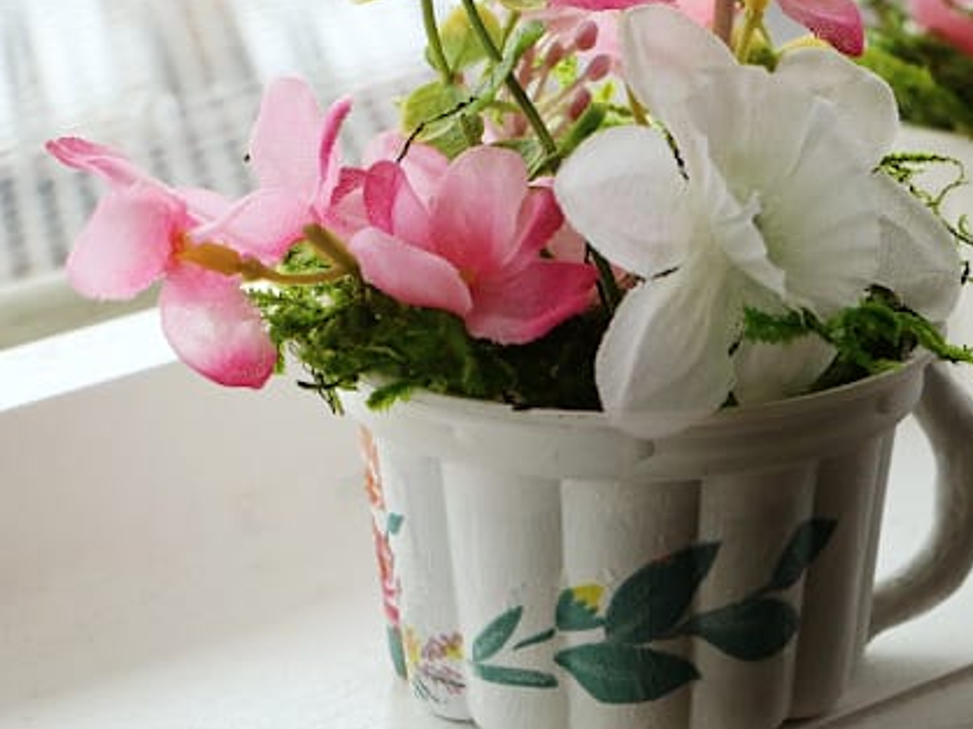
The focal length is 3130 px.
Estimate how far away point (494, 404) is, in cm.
51.4
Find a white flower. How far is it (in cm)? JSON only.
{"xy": [741, 217], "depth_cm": 47.7}
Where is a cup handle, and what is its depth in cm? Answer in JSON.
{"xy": [953, 504], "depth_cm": 57.7}
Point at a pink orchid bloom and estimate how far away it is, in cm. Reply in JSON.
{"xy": [471, 245], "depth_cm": 50.3}
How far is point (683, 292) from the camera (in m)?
0.485
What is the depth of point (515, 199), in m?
0.499
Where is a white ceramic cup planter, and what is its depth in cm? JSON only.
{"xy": [657, 557], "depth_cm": 52.5}
